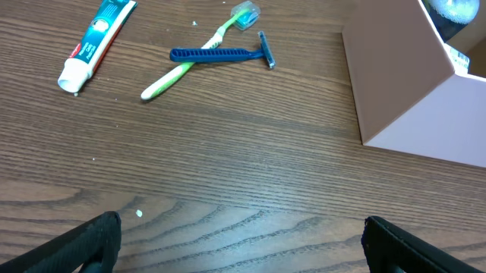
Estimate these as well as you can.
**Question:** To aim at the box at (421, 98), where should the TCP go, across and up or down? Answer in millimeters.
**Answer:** 134 mm right and 18 mm up

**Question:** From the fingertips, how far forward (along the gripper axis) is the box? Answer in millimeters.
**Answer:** 108 mm

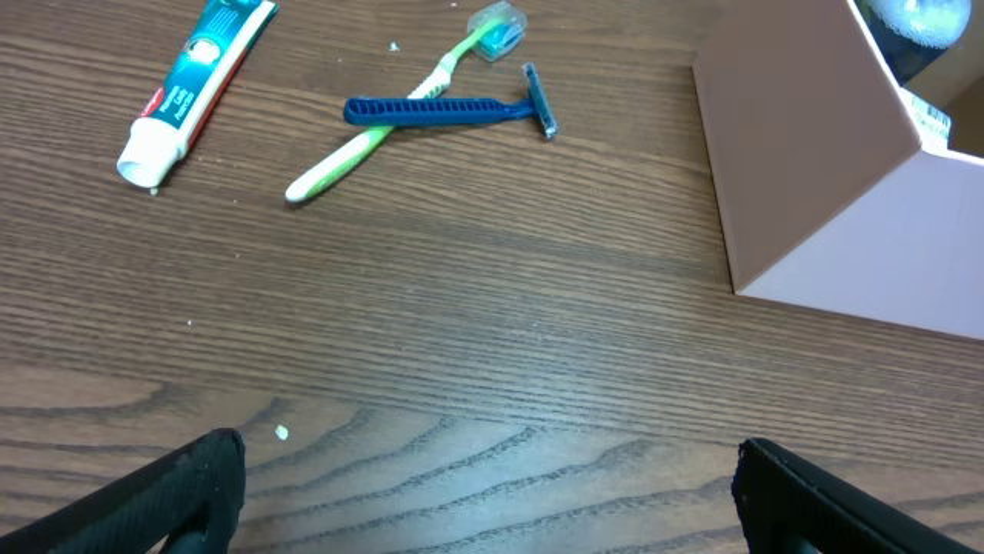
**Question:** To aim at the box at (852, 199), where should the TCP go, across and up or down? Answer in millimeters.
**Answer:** 134 mm right and 18 mm up

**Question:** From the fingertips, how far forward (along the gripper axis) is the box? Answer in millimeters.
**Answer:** 108 mm

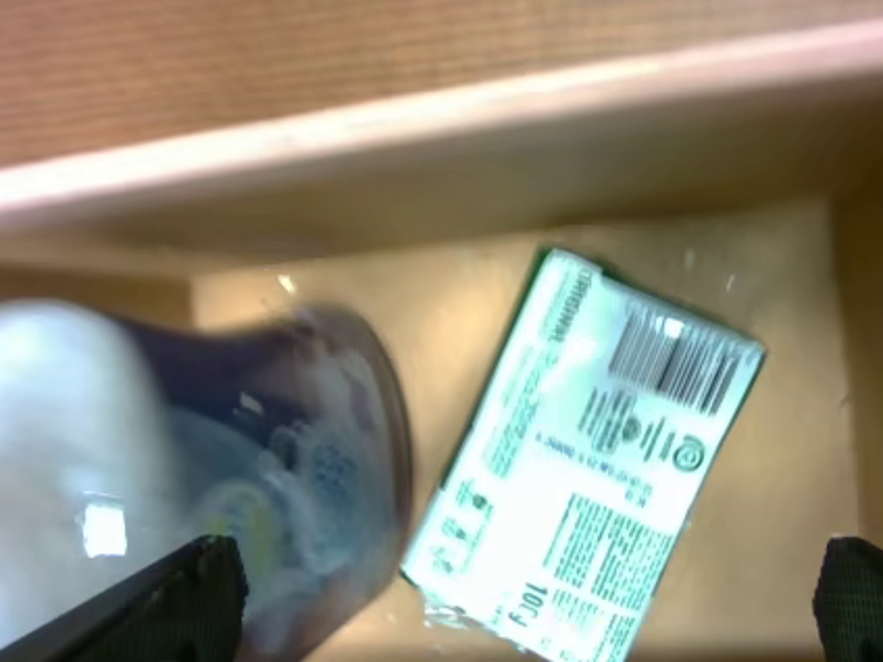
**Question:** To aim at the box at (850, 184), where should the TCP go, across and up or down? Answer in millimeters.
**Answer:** 77 mm right and 37 mm up

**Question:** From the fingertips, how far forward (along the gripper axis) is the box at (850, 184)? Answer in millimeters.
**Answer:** 85 mm

